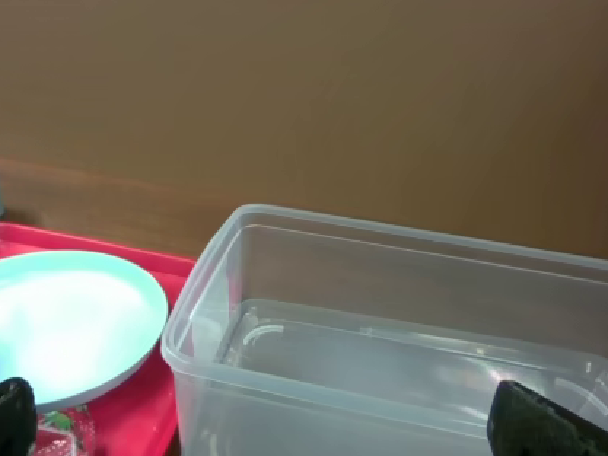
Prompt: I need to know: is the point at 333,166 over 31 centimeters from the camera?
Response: Yes.

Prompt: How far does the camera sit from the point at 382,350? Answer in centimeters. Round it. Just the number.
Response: 39

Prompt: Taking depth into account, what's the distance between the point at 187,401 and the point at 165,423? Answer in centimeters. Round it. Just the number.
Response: 8

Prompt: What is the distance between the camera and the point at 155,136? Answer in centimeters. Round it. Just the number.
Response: 61

